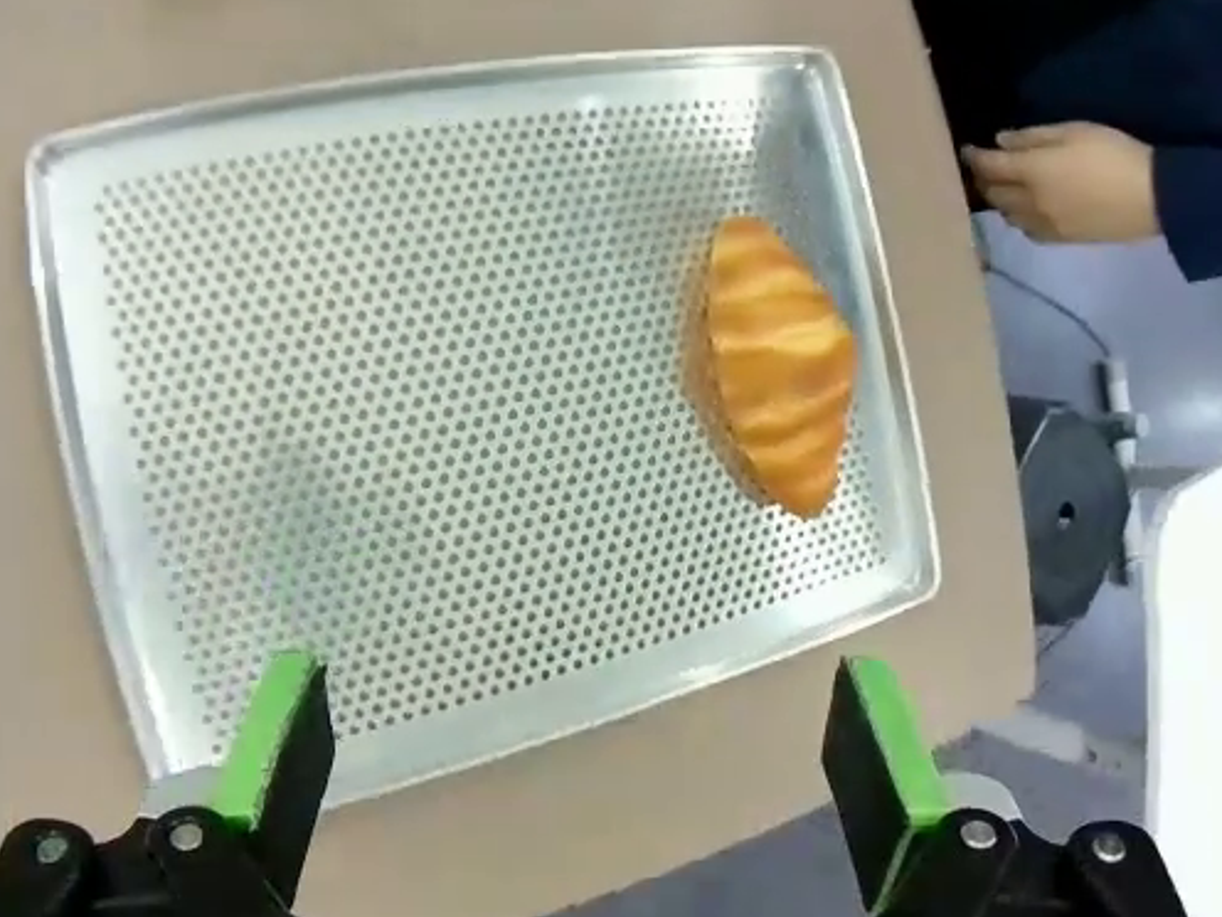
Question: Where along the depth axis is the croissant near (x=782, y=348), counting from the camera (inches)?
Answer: 15.3 in.

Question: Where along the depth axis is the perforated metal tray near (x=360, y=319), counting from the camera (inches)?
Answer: 14.7 in.

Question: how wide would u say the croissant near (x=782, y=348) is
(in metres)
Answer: 0.068 m.

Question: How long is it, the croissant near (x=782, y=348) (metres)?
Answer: 0.131 m.

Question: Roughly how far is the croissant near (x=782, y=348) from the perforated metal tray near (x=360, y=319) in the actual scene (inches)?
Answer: 7.3 in.

